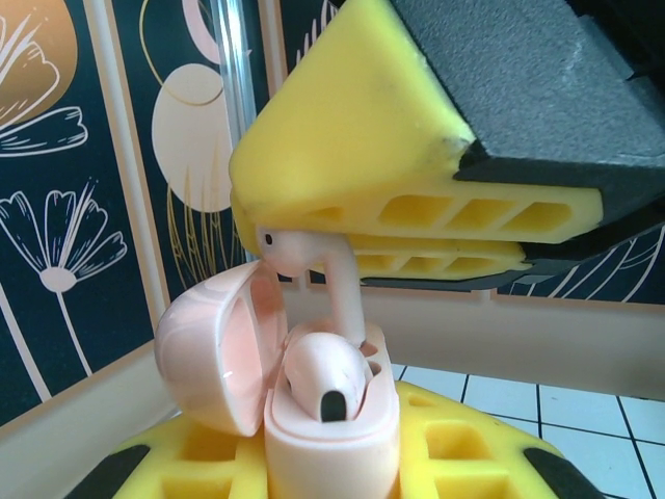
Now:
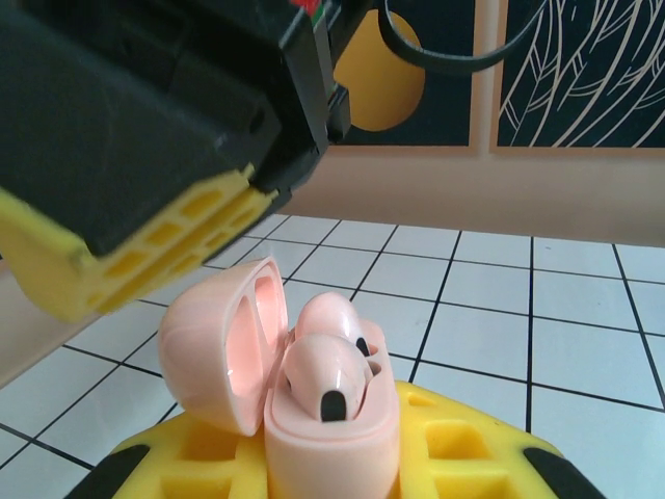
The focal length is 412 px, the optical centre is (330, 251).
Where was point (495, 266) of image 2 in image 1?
[502, 417]
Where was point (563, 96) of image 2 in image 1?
hidden
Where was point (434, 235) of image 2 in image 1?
[442, 378]
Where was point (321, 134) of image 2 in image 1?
moved
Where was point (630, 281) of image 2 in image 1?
[638, 441]
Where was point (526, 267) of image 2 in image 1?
[533, 420]
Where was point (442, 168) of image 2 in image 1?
[446, 311]
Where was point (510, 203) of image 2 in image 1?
[513, 346]
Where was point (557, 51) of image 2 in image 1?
hidden
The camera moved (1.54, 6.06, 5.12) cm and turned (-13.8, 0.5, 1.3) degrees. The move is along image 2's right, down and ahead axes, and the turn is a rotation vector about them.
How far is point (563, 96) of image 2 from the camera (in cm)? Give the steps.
In image 1: hidden, so can't triangulate
Depth by eye ≈ 56.4 cm
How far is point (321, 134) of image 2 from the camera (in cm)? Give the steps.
In image 1: it moved, so can't triangulate
Depth by eye ≈ 11.6 cm
